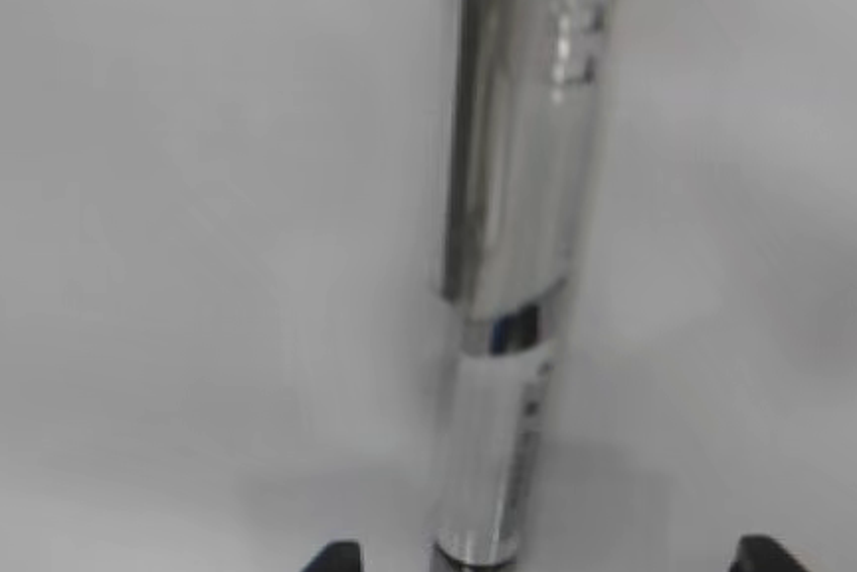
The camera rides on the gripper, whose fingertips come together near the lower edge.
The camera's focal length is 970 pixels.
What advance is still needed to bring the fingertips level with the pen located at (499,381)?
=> 1.4 cm
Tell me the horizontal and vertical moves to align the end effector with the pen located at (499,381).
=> Left by 0.5 cm and up by 1.9 cm
